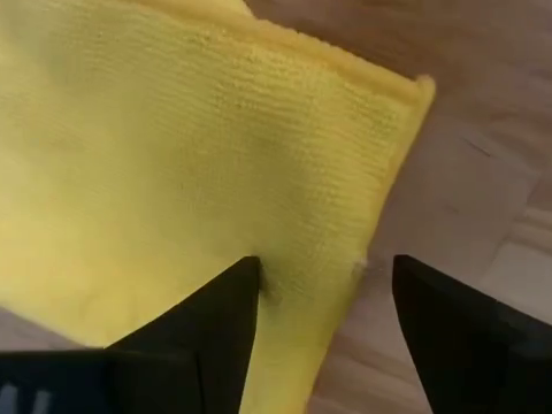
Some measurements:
Camera-to-pixel (409, 224) range?
about 11.0 cm
I'd like to know which is nearer the camera: pixel (355, 344) or pixel (316, 121).
pixel (316, 121)
Depth of pixel (446, 292) from the viewer?
about 7.7 cm
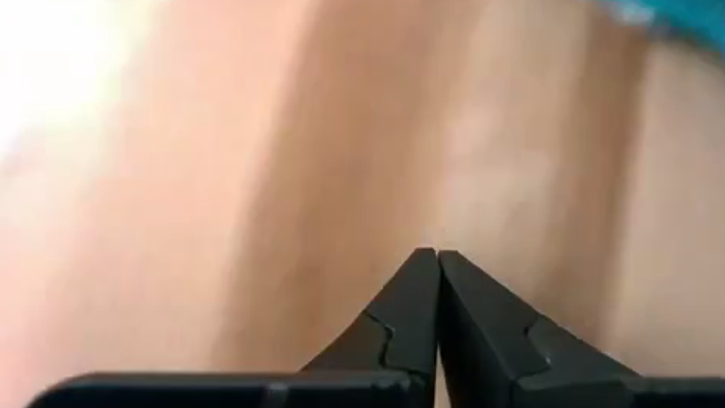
Camera-to-pixel (310, 55) range?
about 13.7 cm
I'd like to know which is nearer the camera: pixel (447, 318) or pixel (278, 63).
pixel (447, 318)
Depth of pixel (619, 283) from the viewer?
about 11.3 cm
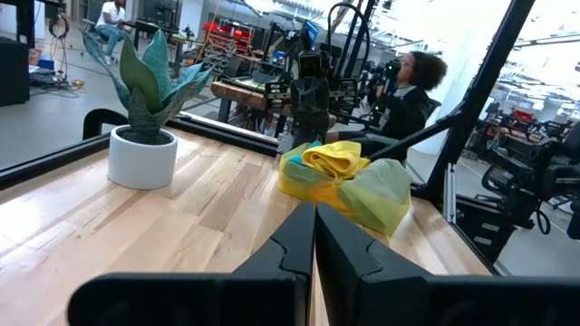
Camera-to-pixel (182, 258) range?
about 34.6 cm
I'd like to know which is nearer the camera: pixel (33, 70) or pixel (70, 123).
pixel (70, 123)
Depth of pixel (396, 166) from the viewer?
about 61.3 cm
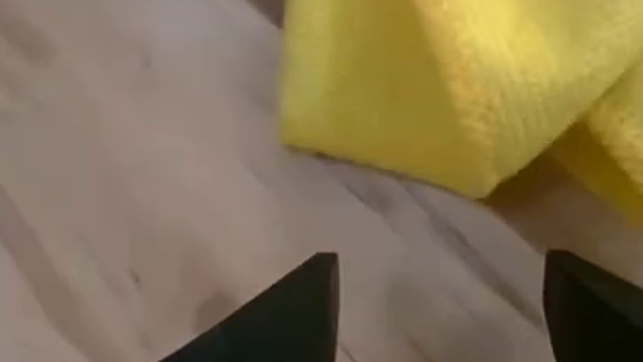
Camera-to-pixel (294, 6) range?
about 12.9 cm
I'd like to know which is nearer the camera: pixel (343, 75) or pixel (617, 348).
pixel (617, 348)
Depth of pixel (290, 94) from the viewer?
about 13.4 cm
